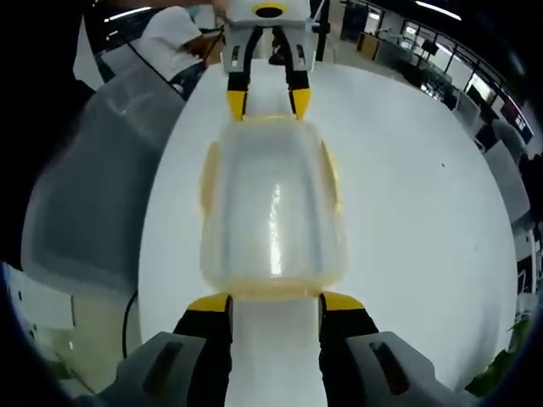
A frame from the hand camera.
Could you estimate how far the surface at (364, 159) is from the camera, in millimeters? Looks like 260 mm.
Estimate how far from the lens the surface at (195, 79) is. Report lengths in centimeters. 59.4 cm.
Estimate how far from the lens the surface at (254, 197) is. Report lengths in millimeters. Estimated at 208 mm.
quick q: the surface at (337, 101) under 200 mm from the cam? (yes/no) no
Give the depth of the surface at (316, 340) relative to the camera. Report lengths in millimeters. Close to 153 mm.
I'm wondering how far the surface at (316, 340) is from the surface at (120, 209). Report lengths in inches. Just about 12.1 in.
